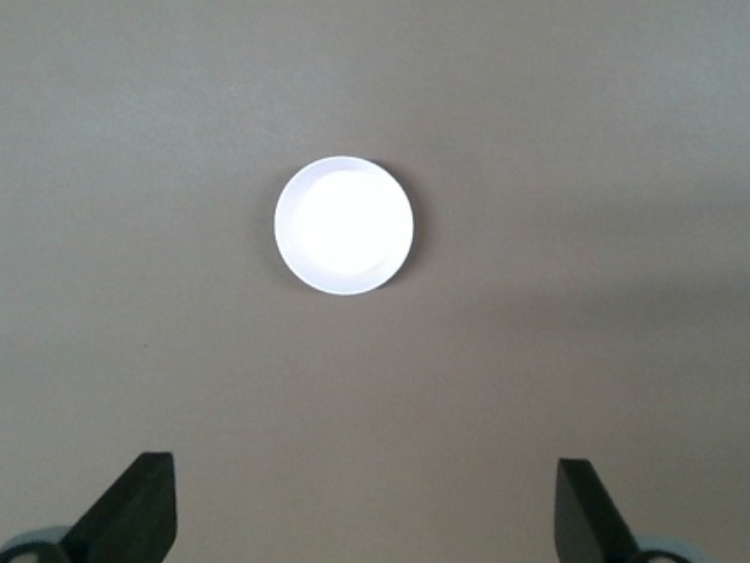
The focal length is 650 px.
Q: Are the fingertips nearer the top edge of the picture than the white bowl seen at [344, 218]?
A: no
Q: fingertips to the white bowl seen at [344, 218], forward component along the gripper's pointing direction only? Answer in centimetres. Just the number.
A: 43.1
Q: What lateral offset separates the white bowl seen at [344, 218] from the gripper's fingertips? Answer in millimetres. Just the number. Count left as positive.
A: +47
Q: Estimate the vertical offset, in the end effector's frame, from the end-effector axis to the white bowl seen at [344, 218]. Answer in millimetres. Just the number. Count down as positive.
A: -55
